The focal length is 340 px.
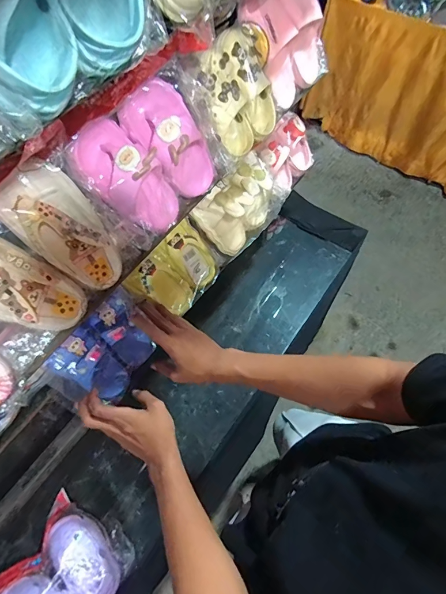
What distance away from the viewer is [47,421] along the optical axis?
77.4 cm

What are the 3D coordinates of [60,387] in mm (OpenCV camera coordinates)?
(-266, 147, 564)

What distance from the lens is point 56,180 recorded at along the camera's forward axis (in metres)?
0.389

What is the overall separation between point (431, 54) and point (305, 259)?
1.274m

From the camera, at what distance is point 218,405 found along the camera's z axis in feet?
2.591

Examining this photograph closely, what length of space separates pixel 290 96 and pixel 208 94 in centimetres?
23.0

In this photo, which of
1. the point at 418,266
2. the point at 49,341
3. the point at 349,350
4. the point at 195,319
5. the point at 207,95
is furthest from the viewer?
the point at 418,266

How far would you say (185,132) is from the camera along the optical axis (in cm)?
44.3

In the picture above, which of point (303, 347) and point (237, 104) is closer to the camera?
point (237, 104)

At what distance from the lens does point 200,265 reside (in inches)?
28.44

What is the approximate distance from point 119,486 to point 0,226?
586mm

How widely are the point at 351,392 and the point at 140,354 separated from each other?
37.5 centimetres

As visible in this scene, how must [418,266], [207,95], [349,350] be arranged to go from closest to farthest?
1. [207,95]
2. [349,350]
3. [418,266]

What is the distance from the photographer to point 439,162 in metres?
1.798

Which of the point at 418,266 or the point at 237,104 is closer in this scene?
the point at 237,104

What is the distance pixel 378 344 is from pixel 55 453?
1.361 meters

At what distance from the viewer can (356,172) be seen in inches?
77.94

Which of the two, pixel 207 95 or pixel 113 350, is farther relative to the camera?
pixel 113 350

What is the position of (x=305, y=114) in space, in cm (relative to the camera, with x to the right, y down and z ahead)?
(50.1, -110.4, 208.8)

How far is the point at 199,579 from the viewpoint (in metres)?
0.365

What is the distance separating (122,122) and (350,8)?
172.1 cm

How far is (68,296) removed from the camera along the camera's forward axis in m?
0.444

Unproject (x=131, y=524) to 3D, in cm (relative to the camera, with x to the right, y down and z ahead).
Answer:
(-18.3, 45.5, 69.0)
